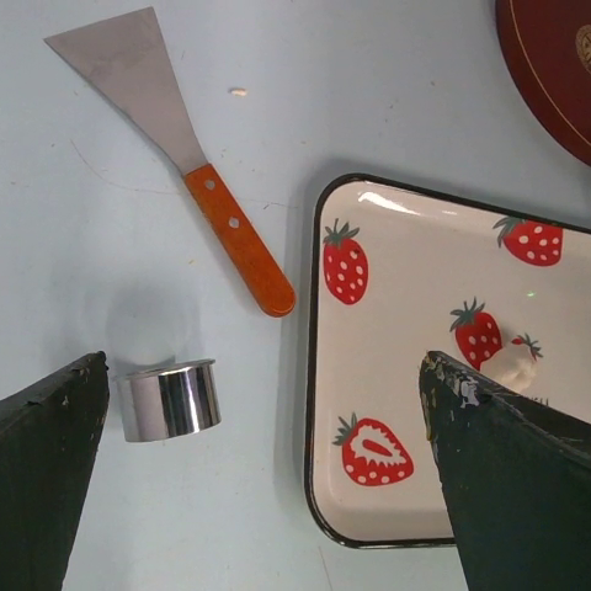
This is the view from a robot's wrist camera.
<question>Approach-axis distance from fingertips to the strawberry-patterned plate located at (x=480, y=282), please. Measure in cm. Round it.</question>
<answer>21</answer>
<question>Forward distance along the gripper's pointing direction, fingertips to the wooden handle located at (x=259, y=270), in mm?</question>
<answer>164</answer>
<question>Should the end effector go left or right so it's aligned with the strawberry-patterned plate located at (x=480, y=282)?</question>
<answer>right</answer>
